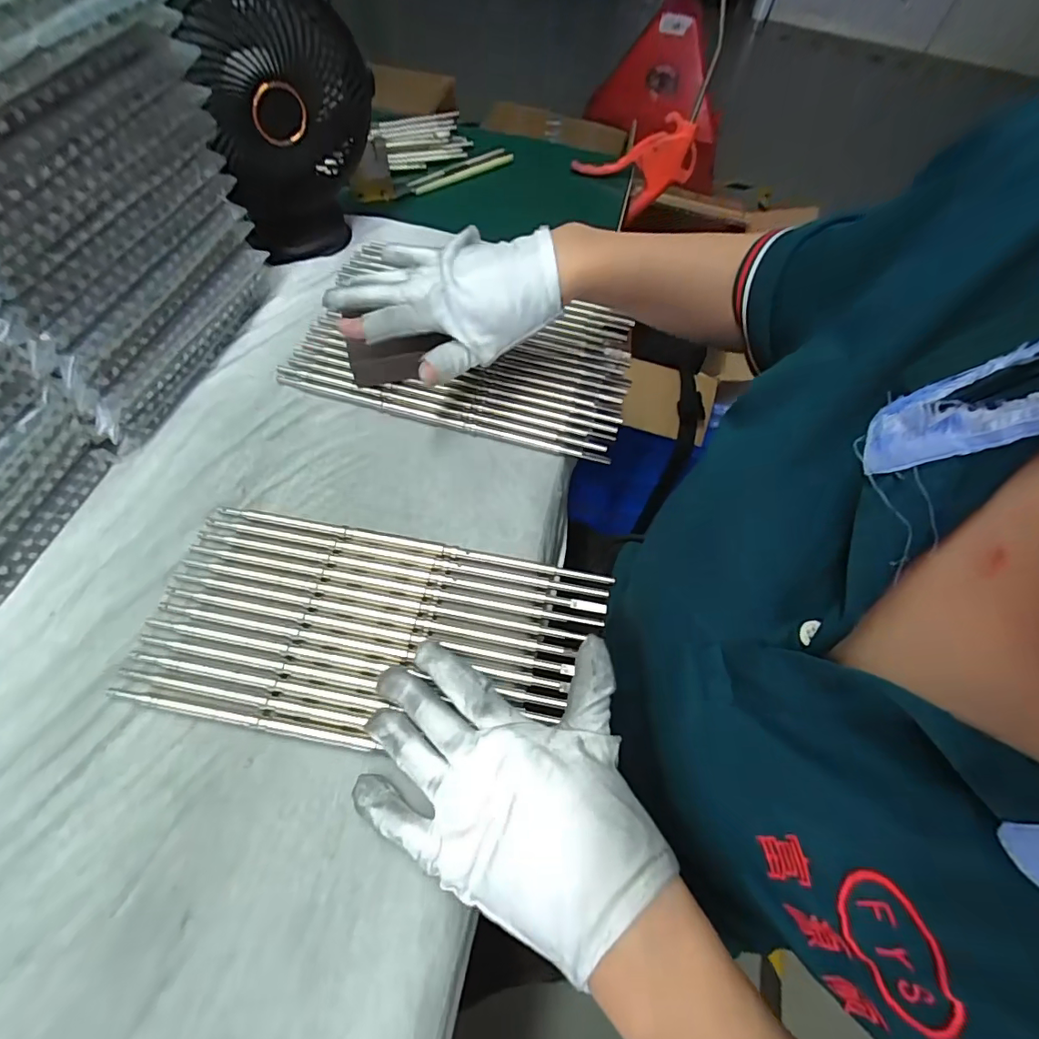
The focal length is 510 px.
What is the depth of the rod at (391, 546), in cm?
33.2
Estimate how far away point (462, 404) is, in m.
0.38
